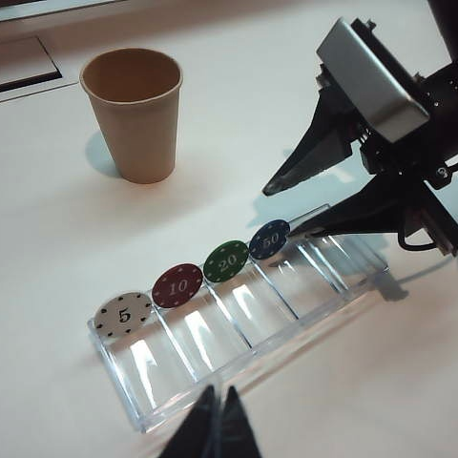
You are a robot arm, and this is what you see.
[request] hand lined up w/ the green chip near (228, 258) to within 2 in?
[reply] No
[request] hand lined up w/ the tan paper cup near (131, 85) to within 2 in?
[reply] No
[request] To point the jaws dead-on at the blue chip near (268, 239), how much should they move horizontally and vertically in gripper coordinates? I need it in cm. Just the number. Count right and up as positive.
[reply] 1.3, -8.7
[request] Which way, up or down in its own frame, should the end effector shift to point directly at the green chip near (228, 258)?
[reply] down
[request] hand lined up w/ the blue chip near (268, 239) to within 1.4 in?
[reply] No
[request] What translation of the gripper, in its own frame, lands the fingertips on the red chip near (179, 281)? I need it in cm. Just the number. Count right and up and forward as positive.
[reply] -4.9, -9.7, 18.0
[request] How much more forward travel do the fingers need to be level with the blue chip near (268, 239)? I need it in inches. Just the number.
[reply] 8.7
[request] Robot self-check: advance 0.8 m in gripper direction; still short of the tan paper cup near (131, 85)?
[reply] No
